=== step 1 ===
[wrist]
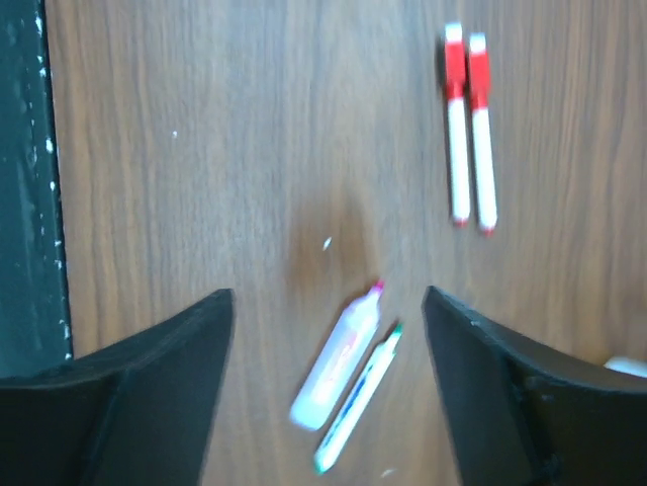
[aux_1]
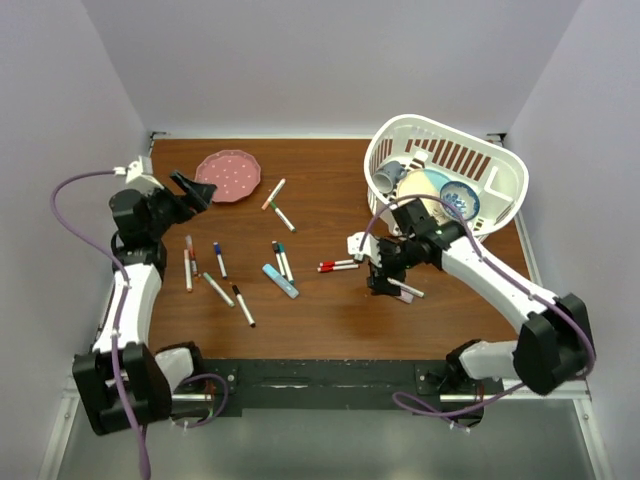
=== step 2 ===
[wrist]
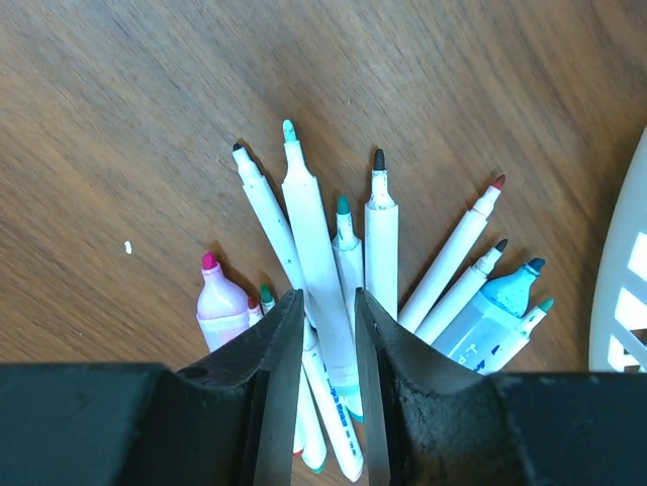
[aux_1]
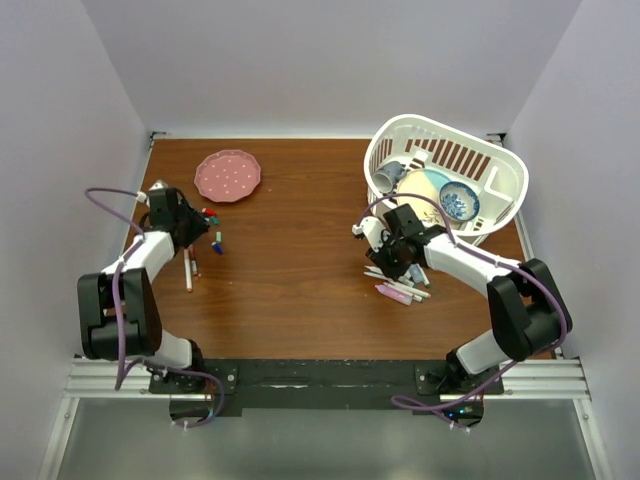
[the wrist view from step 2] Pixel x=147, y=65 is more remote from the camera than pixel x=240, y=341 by 3.6 cm.
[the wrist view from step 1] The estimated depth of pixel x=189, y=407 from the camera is 10.2 cm.
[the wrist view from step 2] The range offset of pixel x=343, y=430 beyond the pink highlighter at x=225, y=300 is 4.0 cm.
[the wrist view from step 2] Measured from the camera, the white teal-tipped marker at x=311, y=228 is 14.6 cm away.
